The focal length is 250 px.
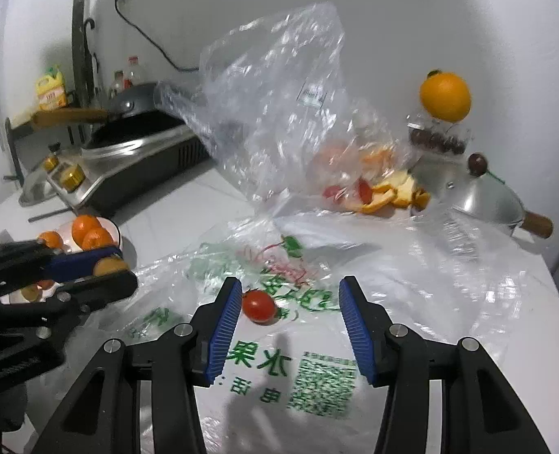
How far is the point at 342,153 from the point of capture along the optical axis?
0.957ft

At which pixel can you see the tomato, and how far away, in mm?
(258,306), 186 mm

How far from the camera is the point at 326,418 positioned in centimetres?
12.8

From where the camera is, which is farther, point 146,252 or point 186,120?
point 186,120

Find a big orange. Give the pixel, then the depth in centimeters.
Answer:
(445, 96), 30.1 centimeters

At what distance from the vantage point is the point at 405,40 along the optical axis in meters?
0.36

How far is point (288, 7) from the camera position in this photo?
411 mm

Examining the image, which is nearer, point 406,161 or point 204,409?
point 204,409

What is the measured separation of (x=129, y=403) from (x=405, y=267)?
17.0 cm

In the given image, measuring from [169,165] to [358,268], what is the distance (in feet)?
1.14

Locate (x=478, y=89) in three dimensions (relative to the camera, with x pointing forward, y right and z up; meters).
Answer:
(0.343, 0.419, 0.287)

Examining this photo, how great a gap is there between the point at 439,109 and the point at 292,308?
38.2cm

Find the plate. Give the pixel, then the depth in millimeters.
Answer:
[115,231], 247 millimeters

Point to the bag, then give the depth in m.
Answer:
(429, 279), 0.144 m

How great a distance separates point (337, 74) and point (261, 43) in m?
0.10

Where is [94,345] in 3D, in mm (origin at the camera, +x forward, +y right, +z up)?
(156, -161, -104)

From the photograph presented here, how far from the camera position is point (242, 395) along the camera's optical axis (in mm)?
145

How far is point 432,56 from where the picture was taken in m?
0.36

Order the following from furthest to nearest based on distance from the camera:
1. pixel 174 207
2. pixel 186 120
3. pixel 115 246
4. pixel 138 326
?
pixel 186 120 → pixel 174 207 → pixel 138 326 → pixel 115 246

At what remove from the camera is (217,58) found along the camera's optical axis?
9.51 inches

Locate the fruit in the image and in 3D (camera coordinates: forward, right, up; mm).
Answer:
(106, 265), at (131, -110, -26)

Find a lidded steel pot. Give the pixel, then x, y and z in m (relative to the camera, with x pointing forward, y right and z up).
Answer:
(485, 198), at (0.238, 0.261, 0.033)

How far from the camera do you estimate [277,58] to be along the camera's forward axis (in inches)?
9.98
